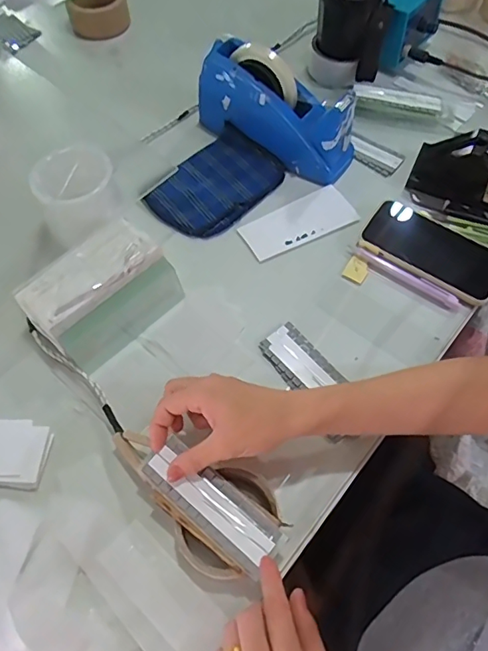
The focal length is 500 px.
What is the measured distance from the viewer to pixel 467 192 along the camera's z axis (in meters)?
0.639

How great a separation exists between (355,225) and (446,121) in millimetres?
250

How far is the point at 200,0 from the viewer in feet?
2.890

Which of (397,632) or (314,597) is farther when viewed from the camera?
(314,597)

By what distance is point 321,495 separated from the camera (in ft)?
1.514

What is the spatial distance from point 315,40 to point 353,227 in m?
0.313

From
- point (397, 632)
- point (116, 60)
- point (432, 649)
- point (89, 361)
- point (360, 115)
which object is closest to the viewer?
point (432, 649)

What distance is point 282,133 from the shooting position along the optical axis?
639mm

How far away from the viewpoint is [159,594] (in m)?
0.424

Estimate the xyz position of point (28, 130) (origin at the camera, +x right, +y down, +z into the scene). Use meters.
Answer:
(-0.300, -0.273, 0.702)

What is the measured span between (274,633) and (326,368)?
0.826 feet

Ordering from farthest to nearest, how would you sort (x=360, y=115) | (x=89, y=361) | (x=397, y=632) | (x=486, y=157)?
(x=360, y=115)
(x=486, y=157)
(x=89, y=361)
(x=397, y=632)

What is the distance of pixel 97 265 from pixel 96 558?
0.908 ft

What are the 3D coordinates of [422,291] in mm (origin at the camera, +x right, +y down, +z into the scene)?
(205, -39, 576)

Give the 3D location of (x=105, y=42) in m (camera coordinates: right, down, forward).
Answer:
(-0.219, -0.449, 0.796)

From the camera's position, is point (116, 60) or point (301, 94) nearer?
point (301, 94)

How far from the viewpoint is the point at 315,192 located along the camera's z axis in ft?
2.120

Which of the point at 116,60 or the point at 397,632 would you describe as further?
the point at 116,60

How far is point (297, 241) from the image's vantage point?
61.3 centimetres

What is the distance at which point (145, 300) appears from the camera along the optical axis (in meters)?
0.550

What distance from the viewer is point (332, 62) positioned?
28.74 inches

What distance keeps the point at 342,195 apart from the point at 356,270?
11.8 centimetres

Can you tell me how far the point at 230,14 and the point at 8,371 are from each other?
0.727m
